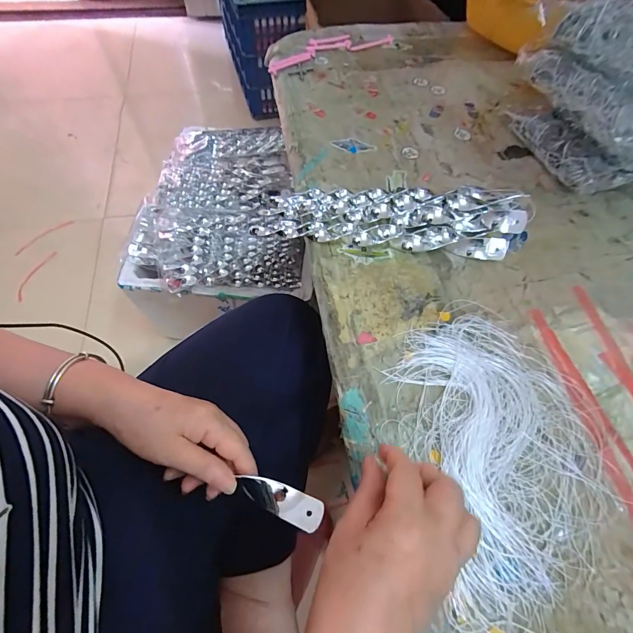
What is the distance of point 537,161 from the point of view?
494mm

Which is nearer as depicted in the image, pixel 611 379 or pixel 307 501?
pixel 307 501

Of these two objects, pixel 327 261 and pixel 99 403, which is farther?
pixel 327 261

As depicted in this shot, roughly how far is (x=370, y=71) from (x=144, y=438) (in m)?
0.662

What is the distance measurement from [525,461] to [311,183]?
0.385m

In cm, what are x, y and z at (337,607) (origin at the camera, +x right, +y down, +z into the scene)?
(1.1, 15.2, 17.7)

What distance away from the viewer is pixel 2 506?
157 millimetres

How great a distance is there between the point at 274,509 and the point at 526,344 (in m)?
0.290

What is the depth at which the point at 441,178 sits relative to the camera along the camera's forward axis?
472 mm

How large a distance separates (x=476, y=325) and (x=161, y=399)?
1.007ft

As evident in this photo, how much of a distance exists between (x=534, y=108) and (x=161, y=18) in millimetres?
2420

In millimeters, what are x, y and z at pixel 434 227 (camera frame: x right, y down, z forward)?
(137, -104, 396)

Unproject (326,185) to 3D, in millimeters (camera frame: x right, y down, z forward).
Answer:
(14, -171, 446)

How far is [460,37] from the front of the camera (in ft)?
2.221

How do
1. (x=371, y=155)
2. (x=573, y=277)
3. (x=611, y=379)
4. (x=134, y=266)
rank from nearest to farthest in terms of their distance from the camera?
1. (x=611, y=379)
2. (x=573, y=277)
3. (x=371, y=155)
4. (x=134, y=266)

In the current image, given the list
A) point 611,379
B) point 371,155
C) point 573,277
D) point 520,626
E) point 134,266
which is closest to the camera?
point 520,626

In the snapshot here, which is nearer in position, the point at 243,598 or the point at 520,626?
the point at 520,626

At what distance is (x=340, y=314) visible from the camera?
0.359 m

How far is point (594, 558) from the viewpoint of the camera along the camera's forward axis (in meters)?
0.264

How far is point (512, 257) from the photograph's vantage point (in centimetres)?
39.8

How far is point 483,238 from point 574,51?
22.0cm

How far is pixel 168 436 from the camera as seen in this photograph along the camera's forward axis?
25.9cm

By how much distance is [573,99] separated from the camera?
0.400 meters
